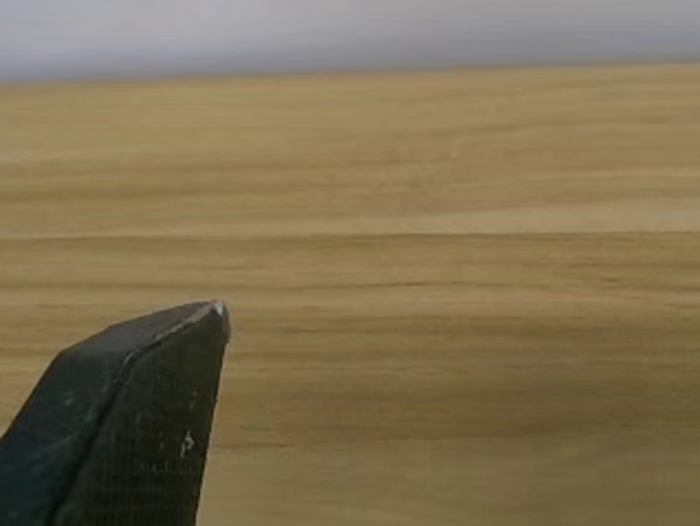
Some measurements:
**Could you estimate how far pixel (362, 23) is from the camera? No need to be exact.**
about 27cm

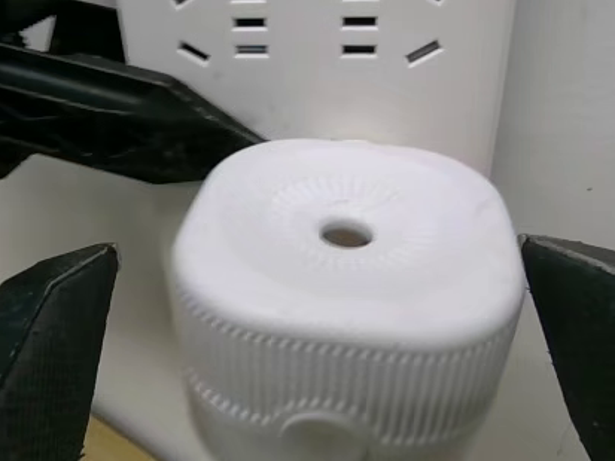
**Could you estimate how far pixel (332, 235) is from the camera? No need to be exact.**
about 11cm

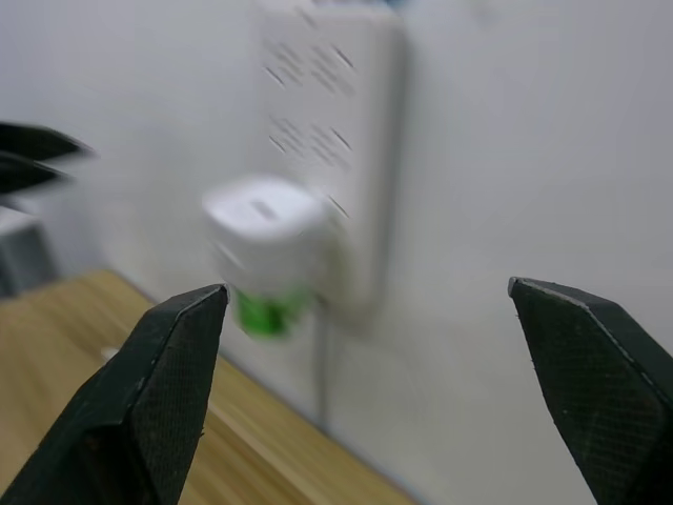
**Could you estimate how far pixel (217, 331) is from the camera? No need to be exact.**
about 10cm

